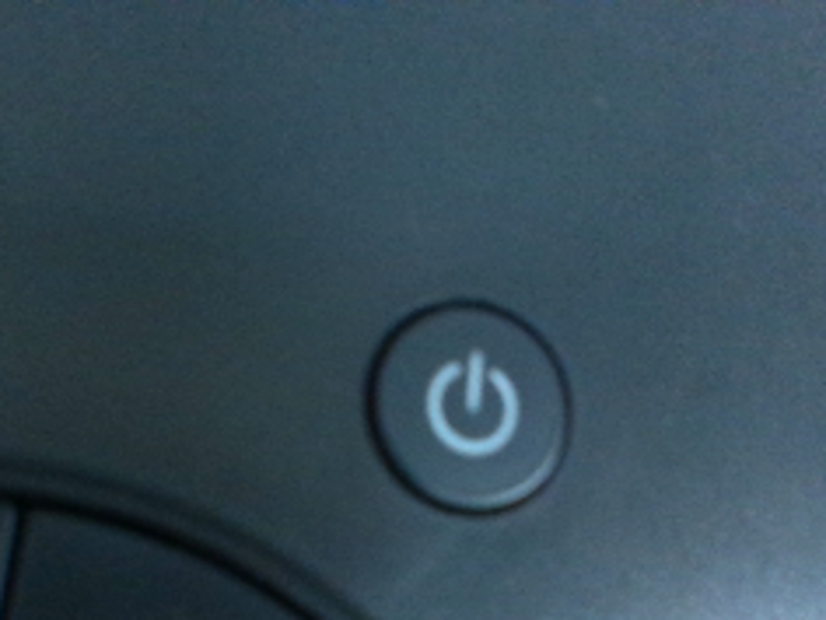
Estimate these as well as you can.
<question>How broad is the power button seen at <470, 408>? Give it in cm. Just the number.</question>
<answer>1</answer>
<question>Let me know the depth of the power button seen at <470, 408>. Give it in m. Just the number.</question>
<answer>0.06</answer>
